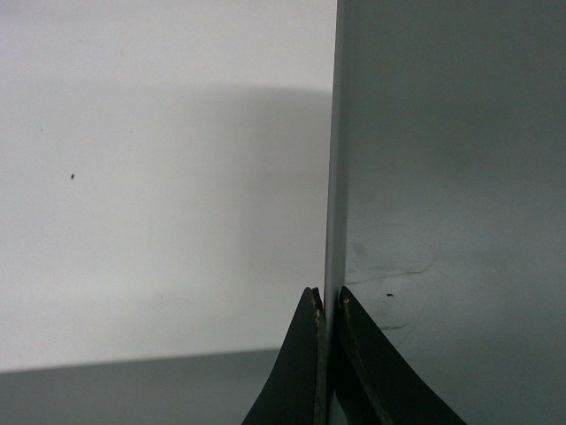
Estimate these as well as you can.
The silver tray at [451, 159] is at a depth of 11.7 cm.
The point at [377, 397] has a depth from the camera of 6.6 cm.
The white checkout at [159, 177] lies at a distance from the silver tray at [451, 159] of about 18.7 cm.
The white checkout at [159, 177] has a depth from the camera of 24.0 cm.
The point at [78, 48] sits 27.5 cm from the camera.
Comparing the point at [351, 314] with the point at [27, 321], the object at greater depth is the point at [27, 321].
